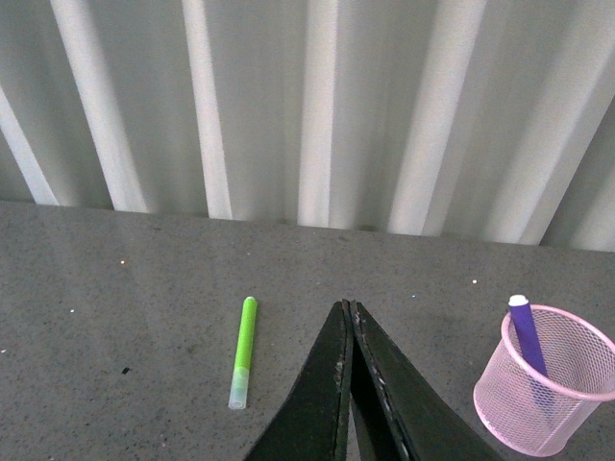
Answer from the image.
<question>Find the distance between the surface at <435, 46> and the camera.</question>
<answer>44.8 centimeters</answer>
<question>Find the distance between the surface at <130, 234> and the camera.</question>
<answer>56.8 centimeters</answer>
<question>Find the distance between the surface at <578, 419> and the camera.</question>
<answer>29.1 centimeters</answer>
